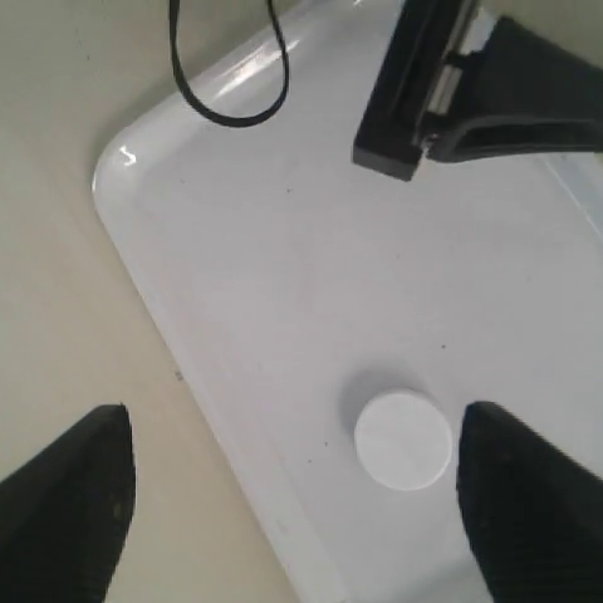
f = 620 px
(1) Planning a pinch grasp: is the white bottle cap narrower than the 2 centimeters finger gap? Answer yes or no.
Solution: No.
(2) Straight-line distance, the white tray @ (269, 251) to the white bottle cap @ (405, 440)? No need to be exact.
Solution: Approx. 11 centimeters.
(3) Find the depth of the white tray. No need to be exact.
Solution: Approx. 30 centimeters.
